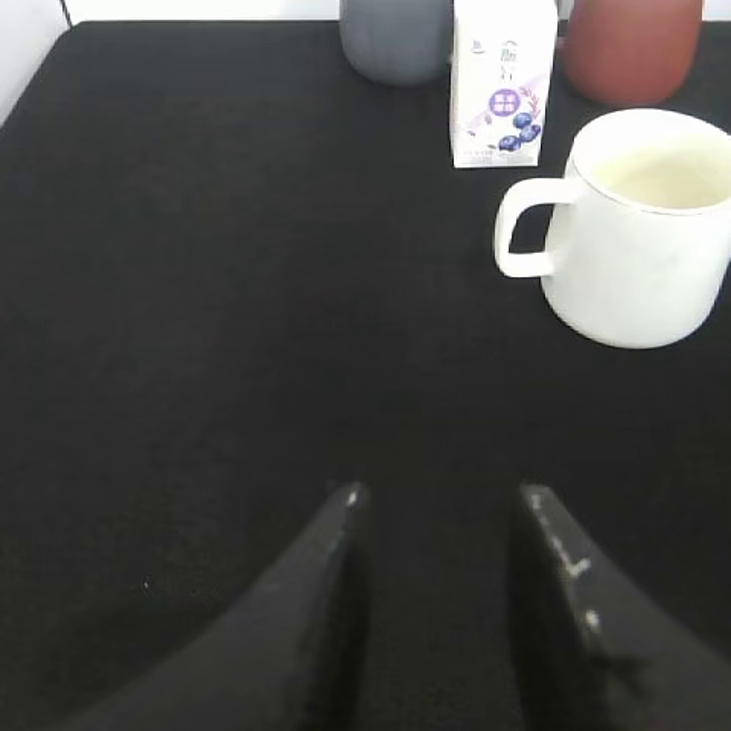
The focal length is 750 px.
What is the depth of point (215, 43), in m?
0.576
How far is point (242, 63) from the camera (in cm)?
55.7
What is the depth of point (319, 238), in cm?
42.8
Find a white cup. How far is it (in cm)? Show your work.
Position in the image: (629, 274)
Edge pixels: (581, 332), (656, 109)
Apparent size = sqrt((656 - 581)^2 + (332 - 109)^2) = 235 px
True size ≈ 11.0 cm
Depth = focal length * true size / apparent size = 750 * 11.0 / 235 = 35.1 cm
